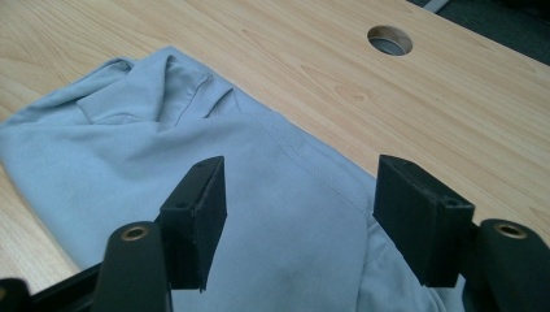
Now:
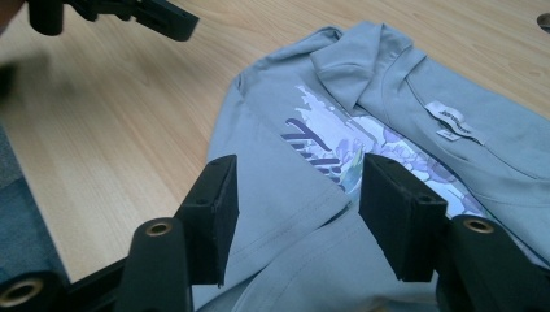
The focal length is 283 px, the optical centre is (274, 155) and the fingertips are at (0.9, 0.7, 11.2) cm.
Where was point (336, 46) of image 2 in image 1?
[110, 89]
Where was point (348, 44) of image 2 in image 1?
[124, 86]
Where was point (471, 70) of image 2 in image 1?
[294, 98]
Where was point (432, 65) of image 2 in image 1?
[240, 99]
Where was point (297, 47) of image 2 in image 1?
[75, 89]
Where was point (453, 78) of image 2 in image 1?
[263, 114]
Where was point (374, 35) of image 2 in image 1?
[156, 72]
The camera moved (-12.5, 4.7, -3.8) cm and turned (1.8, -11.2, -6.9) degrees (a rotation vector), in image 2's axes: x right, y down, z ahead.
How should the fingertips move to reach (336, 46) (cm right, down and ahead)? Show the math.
Match in image 1: (110, 89)
Lens distortion: small
Without the rotation = (110, 89) rotated by (-1.8, 11.2, 6.9) degrees = (185, 89)
Parallax in x = 185 - 336 = -151 px
Pixels from centre = 185 - 274 = -89 px
Depth = (focal length · move right - pixels from centre · move ahead) / parallax = (283 · (-12.5) - (-89) · (-3.8)) / (-151) = (-3537.5 - 338.2) / (-151) = -3875.7 / (-151) = 25.7 cm
Right of the camera = (x - centre x) · depth / focal length = (336 - 274) · 25.7 / 283 = 5.6 cm
Down from the camera = (y - centre y) · depth / focal length = (46 - 155) · 25.7 / 283 = -9.9 cm
Offset = (right, down, depth) - fingertips = (5.6, -9.9, 25.7) - (0.9, 0.7, 11.2) = (4.7, -10.6, 14.5) cm
Between the fingers? no
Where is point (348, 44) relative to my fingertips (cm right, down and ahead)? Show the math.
Match in image 1: (124, 86)
Lens distortion: small
Without the rotation = (124, 86) rotated by (-1.8, 11.2, 6.9) degrees = (197, 87)
Parallax in x = 197 - 348 = -151 px
Pixels from centre = 197 - 274 = -77 px
Depth = (focal length · move right - pixels from centre · move ahead) / parallax = (283 · (-12.5) - (-77) · (-3.8)) / (-151) = (-3537.5 - 292.6) / (-151) = -3830.1 / (-151) = 25.4 cm
Right of the camera = (x - centre x) · depth / focal length = (348 - 274) · 25.4 / 283 = 6.6 cm
Down from the camera = (y - centre y) · depth / focal length = (44 - 155) · 25.4 / 283 = -10.0 cm
Offset = (right, down, depth) - fingertips = (6.6, -10.0, 25.4) - (0.9, 0.7, 11.2) = (5.7, -10.7, 14.2) cm
Between the fingers? no
